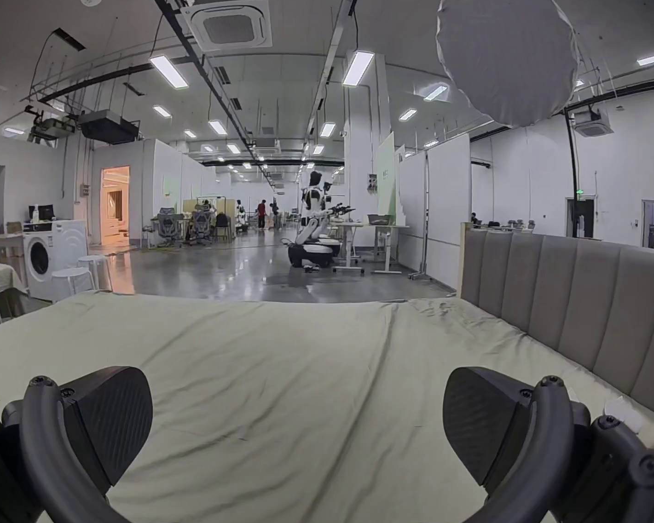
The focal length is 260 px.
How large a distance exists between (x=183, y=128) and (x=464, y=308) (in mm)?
8728

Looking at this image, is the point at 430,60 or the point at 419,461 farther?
the point at 430,60

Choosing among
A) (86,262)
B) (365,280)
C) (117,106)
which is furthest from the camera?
(117,106)

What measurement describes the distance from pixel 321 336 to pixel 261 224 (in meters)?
6.780

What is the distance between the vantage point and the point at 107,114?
4.063m

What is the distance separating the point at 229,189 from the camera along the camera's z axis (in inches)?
287.06

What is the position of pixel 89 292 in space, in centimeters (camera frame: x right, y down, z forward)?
(-121.1, 18.0, 96.6)

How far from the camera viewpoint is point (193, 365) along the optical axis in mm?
572

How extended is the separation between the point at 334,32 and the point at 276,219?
5.019 metres

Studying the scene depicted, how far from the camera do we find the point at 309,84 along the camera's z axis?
623.5 centimetres

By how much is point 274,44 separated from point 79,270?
21.505 feet

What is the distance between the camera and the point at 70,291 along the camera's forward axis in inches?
49.44

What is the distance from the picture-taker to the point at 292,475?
308 mm

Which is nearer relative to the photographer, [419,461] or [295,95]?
[419,461]

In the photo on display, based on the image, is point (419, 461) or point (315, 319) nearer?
point (419, 461)

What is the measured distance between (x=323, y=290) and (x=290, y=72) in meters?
6.191

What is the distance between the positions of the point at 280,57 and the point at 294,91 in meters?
1.155

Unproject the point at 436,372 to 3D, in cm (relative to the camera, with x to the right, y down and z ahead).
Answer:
(28.6, 28.5, 60.8)

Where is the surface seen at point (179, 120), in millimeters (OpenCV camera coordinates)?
(-4472, -4371, 6437)

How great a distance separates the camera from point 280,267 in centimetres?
425.0

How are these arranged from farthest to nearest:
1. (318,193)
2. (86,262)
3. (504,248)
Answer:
(318,193) > (86,262) > (504,248)

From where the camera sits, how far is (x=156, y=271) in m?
3.591

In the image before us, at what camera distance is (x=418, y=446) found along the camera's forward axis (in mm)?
370
